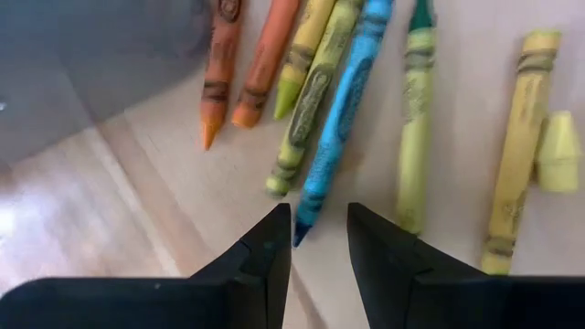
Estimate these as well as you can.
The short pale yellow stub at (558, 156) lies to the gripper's right.
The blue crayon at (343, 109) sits 1.6 in from the gripper's fingertips.
